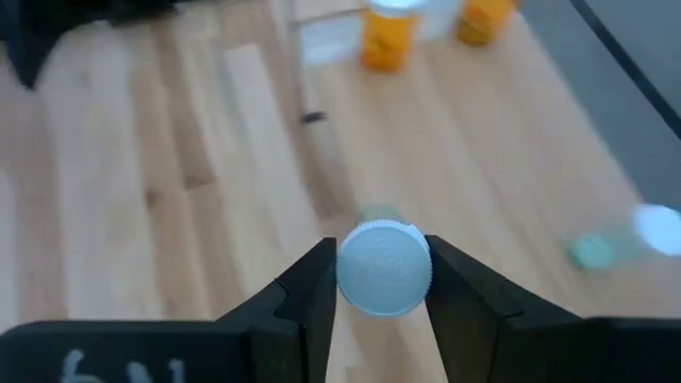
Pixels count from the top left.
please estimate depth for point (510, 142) 258mm
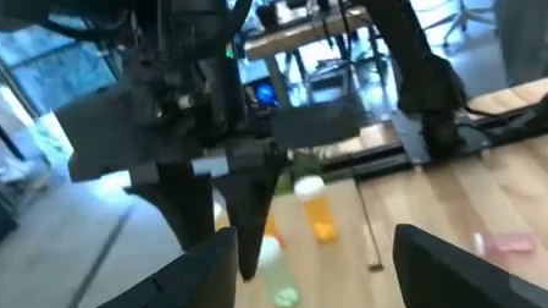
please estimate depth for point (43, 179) 3768mm
